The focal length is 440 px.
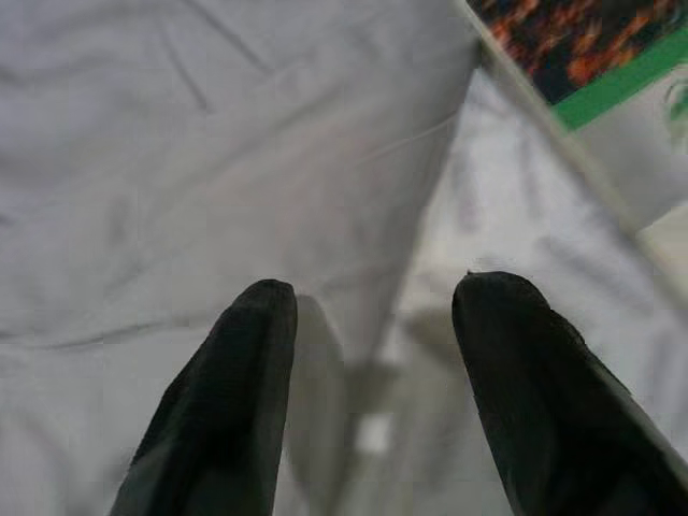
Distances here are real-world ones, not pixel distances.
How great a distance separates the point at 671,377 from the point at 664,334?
1.1 cm

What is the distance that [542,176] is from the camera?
122 mm

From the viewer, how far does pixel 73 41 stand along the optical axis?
0.489 ft

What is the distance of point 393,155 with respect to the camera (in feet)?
0.413

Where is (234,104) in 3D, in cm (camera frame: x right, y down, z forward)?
(-3.6, -4.8, 13.5)

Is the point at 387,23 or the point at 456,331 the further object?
the point at 387,23

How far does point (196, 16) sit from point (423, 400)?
14.1cm

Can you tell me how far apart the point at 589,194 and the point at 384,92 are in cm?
6.5

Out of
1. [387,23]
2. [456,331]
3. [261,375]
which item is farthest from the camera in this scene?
[387,23]

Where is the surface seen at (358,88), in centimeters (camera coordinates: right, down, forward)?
(0.3, -5.1, 13.1)

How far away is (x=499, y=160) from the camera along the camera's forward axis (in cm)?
12.4

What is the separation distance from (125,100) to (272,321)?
0.105 meters

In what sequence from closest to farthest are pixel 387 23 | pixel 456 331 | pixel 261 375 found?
pixel 261 375 < pixel 456 331 < pixel 387 23

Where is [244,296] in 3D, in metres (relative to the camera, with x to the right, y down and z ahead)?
(-0.024, 0.009, 0.100)

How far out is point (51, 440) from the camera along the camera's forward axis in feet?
0.382

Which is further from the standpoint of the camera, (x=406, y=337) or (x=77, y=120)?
(x=77, y=120)

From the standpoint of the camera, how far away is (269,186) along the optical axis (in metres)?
0.127

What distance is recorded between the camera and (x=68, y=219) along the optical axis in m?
0.135

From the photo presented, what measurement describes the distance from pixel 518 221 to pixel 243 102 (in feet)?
0.295

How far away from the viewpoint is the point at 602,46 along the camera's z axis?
0.123 metres

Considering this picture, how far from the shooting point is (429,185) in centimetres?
12.4

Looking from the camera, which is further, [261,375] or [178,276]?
[178,276]

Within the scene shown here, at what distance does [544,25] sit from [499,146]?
39mm
